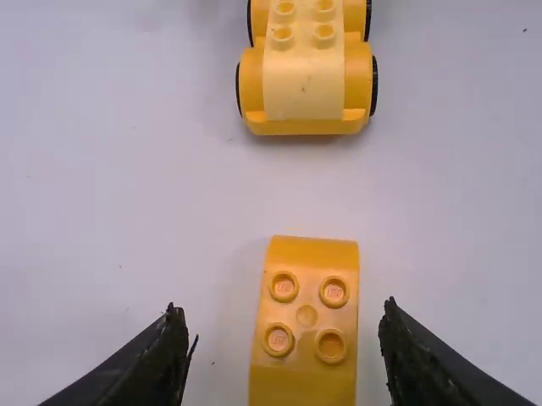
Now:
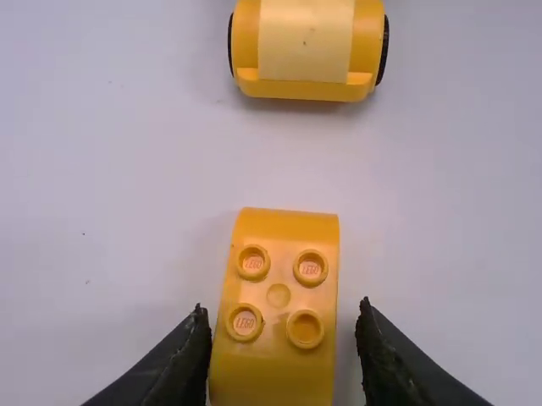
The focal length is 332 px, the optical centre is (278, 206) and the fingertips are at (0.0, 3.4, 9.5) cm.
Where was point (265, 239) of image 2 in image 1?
[294, 266]
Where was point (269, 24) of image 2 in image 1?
[272, 74]
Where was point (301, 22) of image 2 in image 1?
[299, 70]
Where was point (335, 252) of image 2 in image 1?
[356, 277]
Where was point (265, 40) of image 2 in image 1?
[269, 88]
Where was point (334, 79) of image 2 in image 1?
[332, 116]
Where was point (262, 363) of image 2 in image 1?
[295, 375]
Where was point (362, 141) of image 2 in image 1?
[361, 168]
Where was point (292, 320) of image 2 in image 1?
[319, 338]
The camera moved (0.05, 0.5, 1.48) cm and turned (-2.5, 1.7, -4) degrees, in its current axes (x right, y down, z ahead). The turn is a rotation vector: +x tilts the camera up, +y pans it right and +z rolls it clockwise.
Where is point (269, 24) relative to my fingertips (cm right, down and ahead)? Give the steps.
Match in image 1: (272, 74)
Lens distortion: small
Without the rotation = (272, 74) rotated by (2.5, -1.7, 4) degrees = (272, 56)
Parallax in y = 56 − 24 = 32 px
Pixels from centre = 56 − 206 = -150 px
Depth = (focal length × move down − pixels from centre × move ahead) ÷ parallax = (332 × 0.5 − (-150) × 1.48) ÷ 32 = (166 − (-222)) ÷ 32 = 388 ÷ 32 = 12.1 cm
Right of the camera = (x − centre x) × depth ÷ focal length = (269 − 278) × 12.1 ÷ 332 = -0.3 cm
Down from the camera = (y − centre y) × depth ÷ focal length = (24 − 206) × 12.1 ÷ 332 = -6.6 cm
From the fingertips = (right, down, depth) − fingertips = (-0.3, -6.6, 12.1) − (0.0, 3.4, 9.5) = (-0.3, -10.0, 2.6) cm
Between the fingers? no
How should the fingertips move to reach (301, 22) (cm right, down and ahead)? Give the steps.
Match in image 1: (299, 70)
Lens distortion: small
Without the rotation = (299, 70) rotated by (2.5, -1.7, 4) degrees = (300, 55)
Parallax in y = 55 − 22 = 33 px
Pixels from centre = 55 − 206 = -151 px
Depth = (focal length × move down − pixels from centre × move ahead) ÷ parallax = (332 × 0.5 − (-151) × 1.48) ÷ 33 = (166 − (-223.48)) ÷ 33 = 389.48 ÷ 33 = 11.8 cm
Right of the camera = (x − centre x) × depth ÷ focal length = (301 − 278) × 11.8 ÷ 332 = 0.8 cm
Down from the camera = (y − centre y) × depth ÷ focal length = (22 − 206) × 11.8 ÷ 332 = -6.5 cm
From the fingertips = (right, down, depth) − fingertips = (0.8, -6.5, 11.8) − (0.0, 3.4, 9.5) = (0.8, -9.9, 2.3) cm
Between the fingers? no
